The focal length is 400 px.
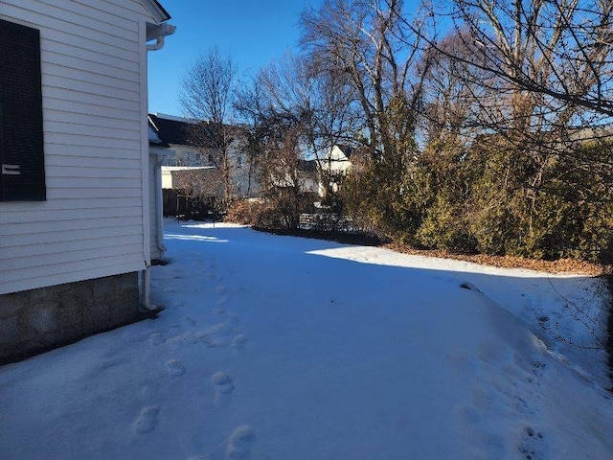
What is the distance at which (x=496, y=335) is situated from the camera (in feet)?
15.5

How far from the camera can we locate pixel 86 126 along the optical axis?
3928 millimetres

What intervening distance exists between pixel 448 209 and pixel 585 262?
11.1ft

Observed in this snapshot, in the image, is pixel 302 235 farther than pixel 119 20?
Yes

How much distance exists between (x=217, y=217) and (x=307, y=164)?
19.2 feet

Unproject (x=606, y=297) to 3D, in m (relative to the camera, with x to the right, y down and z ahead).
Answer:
(5.63, 1.27, 7.42)

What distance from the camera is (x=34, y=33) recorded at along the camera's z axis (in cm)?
351

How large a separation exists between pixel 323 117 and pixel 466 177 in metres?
12.1

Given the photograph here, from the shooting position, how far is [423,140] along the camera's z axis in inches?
470

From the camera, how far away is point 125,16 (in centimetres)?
426

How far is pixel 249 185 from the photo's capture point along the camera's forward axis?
20094mm

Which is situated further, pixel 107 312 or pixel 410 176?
pixel 410 176

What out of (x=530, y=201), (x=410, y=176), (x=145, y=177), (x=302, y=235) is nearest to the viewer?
(x=145, y=177)

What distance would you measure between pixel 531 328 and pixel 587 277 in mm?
3263

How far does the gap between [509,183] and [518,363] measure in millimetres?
6614

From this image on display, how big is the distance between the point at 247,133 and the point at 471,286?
1686 cm

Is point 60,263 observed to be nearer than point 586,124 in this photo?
No

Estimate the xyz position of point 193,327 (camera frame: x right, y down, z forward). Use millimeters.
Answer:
(-1218, 1052, 4277)

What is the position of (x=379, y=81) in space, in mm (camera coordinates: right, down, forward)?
(3279, -6621, 17688)

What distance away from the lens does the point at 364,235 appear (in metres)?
13.8

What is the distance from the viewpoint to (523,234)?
1002 cm

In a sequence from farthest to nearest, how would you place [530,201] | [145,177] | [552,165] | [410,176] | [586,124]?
[410,176] > [530,201] > [552,165] > [145,177] > [586,124]

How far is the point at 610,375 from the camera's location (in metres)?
4.71
